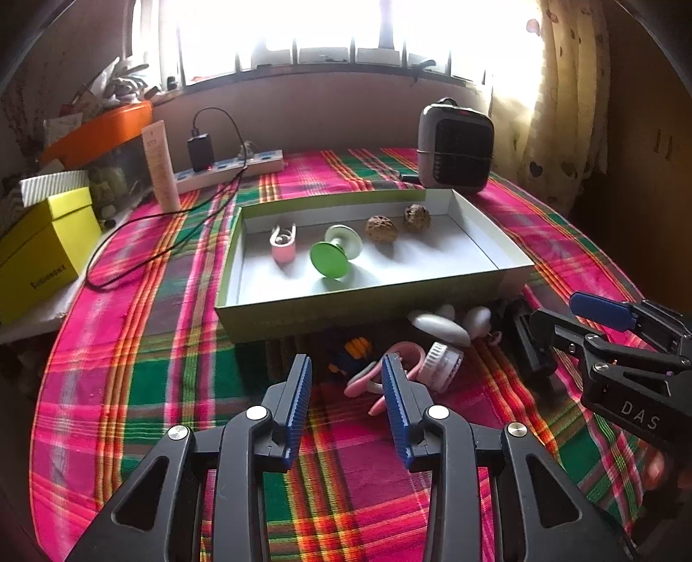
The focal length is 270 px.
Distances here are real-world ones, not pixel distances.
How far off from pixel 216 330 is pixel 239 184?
1.009 ft

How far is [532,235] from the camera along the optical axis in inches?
11.04

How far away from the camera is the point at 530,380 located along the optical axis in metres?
0.145

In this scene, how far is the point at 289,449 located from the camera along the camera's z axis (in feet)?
0.227

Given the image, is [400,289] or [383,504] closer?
[383,504]

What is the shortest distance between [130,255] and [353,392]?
0.316m

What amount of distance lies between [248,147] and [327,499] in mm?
531

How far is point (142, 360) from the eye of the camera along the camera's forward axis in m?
0.156

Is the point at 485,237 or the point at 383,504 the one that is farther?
the point at 485,237

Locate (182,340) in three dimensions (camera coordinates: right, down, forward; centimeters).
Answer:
(-12.4, 3.5, 17.3)

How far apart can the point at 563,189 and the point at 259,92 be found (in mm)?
956

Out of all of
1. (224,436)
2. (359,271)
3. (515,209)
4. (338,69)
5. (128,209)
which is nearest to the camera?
(224,436)

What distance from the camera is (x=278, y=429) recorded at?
0.239ft

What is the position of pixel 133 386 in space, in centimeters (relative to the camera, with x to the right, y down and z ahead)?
(-15.5, 6.8, 14.0)

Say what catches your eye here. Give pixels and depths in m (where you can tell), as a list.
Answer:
- ribbed white cap (441, 361): 0.137 m
- charger (201, 152): 0.381 m
- green spool (331, 259): 0.202 m
- pink clip (283, 246): 0.222 m
- yellow box (43, 242)
- pale tube (160, 164): 0.277 m

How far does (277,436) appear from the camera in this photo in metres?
0.072

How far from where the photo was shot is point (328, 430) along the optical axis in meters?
0.132

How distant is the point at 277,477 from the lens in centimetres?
11.1
